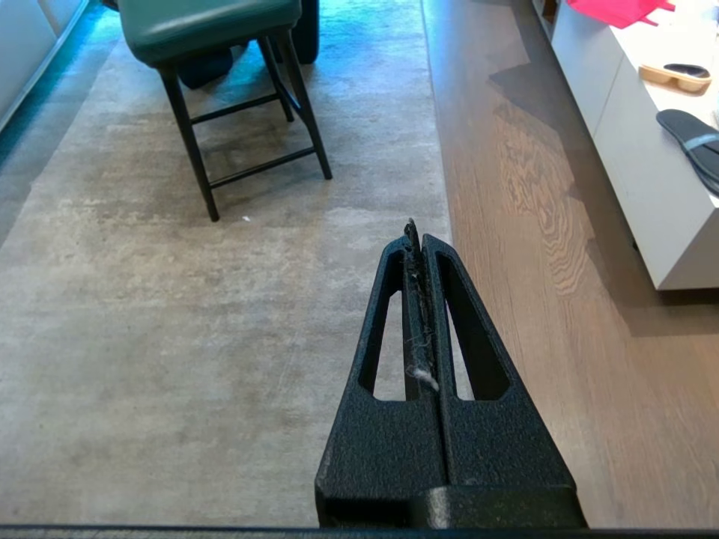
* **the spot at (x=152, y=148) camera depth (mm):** 1827
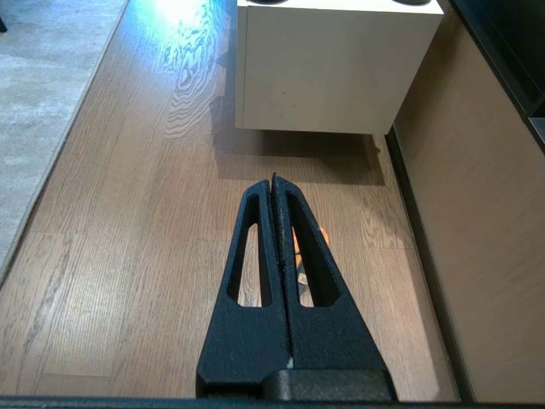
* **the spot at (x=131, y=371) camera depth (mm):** 643
